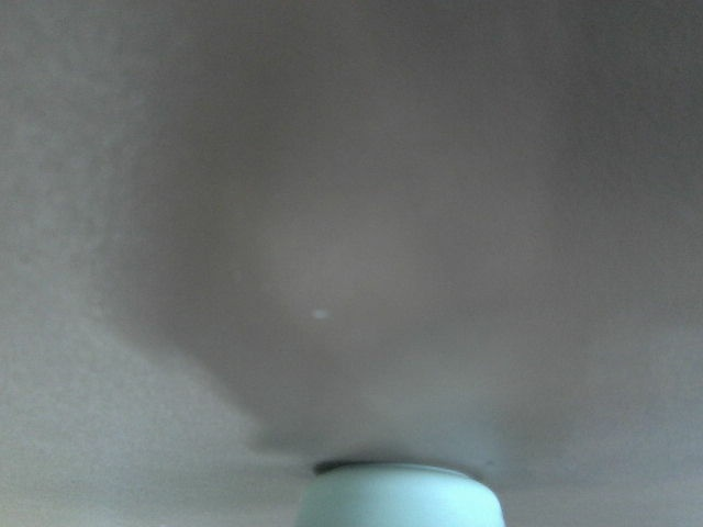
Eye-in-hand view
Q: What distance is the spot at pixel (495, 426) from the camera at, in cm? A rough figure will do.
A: 10
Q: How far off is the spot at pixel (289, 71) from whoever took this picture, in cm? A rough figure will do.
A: 4
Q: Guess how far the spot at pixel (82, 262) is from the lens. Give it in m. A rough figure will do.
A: 0.06
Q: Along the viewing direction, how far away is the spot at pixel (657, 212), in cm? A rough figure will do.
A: 5
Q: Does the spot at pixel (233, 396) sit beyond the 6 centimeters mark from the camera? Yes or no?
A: yes
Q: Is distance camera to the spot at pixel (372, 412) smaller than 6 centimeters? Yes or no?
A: no
